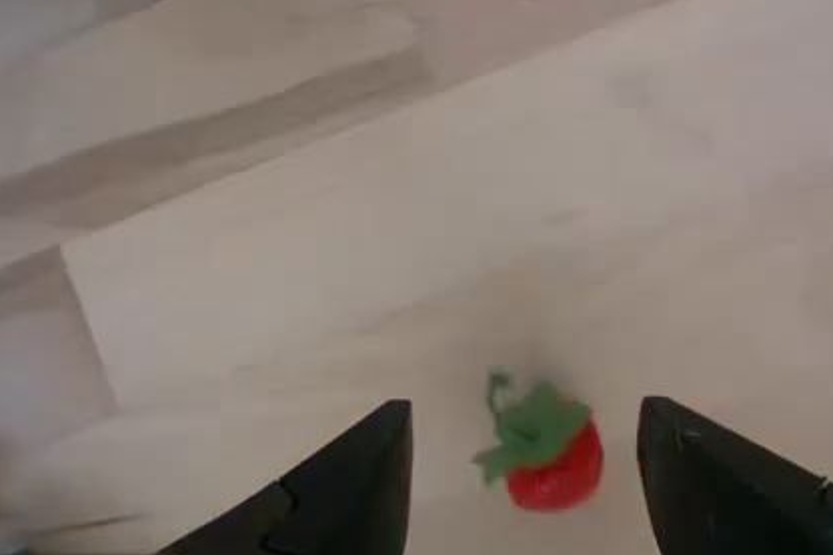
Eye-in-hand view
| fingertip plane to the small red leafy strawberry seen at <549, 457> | 3.3 cm |
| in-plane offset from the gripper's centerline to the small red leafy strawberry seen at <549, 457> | 1.3 cm right, then 2.6 cm down |
